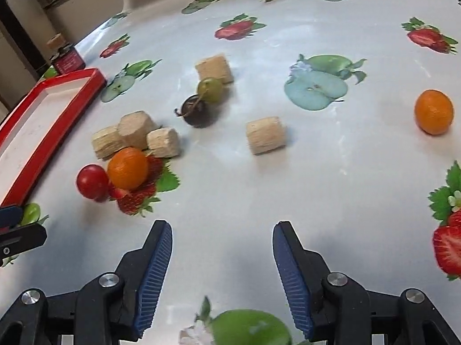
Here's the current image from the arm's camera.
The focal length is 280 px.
Q1. If the arm picks up the smaller orange at (127, 169) and sets it down on the dark fruit at (197, 114), is its sideways motion in the image rightward?
A1. Yes.

Q2. When passing the dark fruit at (197, 114) over to the smaller orange at (127, 169), does the object travel rightward in the photo?
A2. No.

